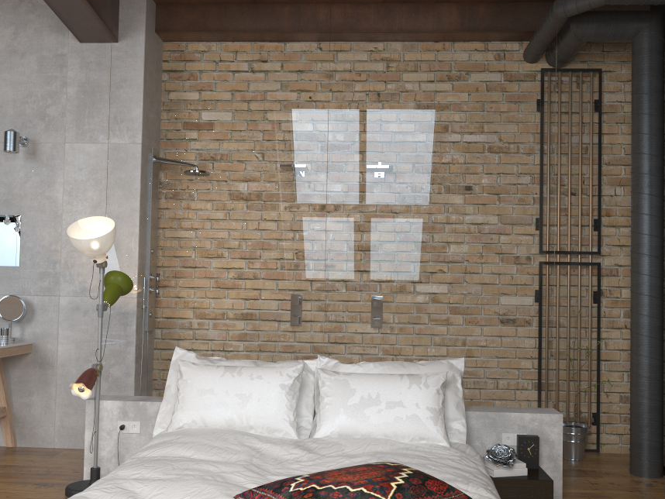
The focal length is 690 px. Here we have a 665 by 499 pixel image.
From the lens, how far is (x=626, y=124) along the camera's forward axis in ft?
17.3

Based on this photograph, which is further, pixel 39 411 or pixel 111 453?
pixel 39 411

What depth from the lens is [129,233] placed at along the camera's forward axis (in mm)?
4379

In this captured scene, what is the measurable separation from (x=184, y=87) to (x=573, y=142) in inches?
114

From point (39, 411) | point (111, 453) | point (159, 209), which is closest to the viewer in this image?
point (111, 453)

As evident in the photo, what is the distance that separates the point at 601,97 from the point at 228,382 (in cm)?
353

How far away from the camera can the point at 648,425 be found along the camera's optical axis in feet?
14.6

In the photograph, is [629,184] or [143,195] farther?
[629,184]

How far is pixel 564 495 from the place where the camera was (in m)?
4.02

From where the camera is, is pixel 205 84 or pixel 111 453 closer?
pixel 111 453

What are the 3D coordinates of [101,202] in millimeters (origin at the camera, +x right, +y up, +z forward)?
(-1695, 343, 5052)

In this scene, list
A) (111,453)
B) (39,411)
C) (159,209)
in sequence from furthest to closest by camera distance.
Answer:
(39,411) > (159,209) > (111,453)

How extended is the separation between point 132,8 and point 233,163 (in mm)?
1208

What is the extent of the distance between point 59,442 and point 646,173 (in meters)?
4.51

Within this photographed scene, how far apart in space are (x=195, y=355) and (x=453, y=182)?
1888mm

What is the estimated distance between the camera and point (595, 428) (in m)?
5.07

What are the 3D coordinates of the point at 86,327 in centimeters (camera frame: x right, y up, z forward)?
(-179, -57, 500)

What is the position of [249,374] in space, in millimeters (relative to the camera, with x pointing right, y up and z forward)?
(-452, -685, 3747)

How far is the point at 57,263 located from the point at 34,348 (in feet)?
2.10

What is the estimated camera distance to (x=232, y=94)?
14.4ft

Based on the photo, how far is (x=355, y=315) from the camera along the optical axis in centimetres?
426

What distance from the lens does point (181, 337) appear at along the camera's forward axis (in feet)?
14.2

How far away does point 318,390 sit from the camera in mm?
3929
